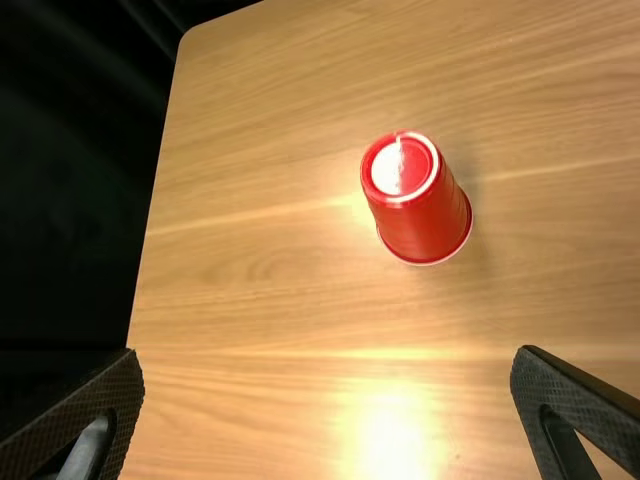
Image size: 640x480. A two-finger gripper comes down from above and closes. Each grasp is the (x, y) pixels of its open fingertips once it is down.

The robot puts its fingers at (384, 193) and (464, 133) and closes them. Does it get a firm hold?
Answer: No

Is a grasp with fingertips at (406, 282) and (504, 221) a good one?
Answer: No

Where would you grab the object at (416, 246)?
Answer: [[362, 217], [464, 171]]

